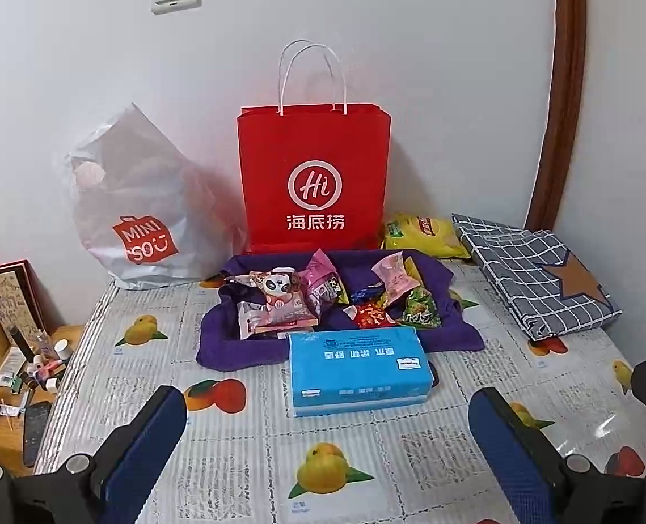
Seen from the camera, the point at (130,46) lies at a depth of 47.1 centimeters.
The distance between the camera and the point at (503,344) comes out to 46.5 centimeters.
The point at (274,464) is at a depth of 32.1 centimeters.
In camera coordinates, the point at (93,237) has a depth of 49.8 centimeters.
